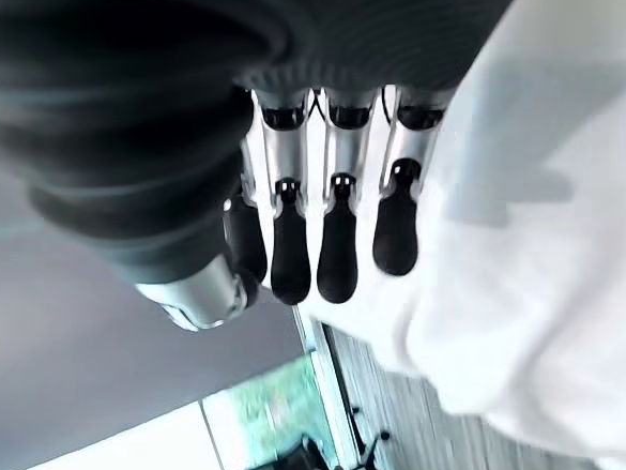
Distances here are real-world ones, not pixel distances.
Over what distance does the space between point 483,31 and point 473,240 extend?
13.3 cm

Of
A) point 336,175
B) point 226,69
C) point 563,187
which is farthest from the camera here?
point 563,187

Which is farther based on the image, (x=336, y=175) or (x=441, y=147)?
(x=441, y=147)

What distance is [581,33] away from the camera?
130mm

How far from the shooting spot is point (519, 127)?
0.156 m

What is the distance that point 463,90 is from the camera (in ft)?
0.537

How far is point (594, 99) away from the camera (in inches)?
5.35

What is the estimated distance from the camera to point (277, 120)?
10.8 cm

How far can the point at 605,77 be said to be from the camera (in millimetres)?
131

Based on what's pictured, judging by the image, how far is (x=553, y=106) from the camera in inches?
5.71

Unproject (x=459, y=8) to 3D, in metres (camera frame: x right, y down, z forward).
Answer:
(0.027, -0.041, 0.064)

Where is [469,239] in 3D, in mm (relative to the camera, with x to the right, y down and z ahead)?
(85, 3, 187)

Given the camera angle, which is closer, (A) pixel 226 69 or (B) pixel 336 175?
(A) pixel 226 69

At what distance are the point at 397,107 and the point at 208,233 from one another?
2.65 inches

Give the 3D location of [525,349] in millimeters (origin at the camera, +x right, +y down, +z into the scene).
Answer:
(107, 58, 173)

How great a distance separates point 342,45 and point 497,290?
0.162 m

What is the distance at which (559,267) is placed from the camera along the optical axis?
0.514 ft

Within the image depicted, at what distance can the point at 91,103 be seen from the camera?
4.9 centimetres

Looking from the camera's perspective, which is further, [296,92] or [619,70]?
[619,70]

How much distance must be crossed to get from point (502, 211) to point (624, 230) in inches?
1.84

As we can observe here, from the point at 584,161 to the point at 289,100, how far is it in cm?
12.7

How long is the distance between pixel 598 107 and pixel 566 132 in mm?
13

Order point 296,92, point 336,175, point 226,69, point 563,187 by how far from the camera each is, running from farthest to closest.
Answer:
1. point 563,187
2. point 336,175
3. point 296,92
4. point 226,69
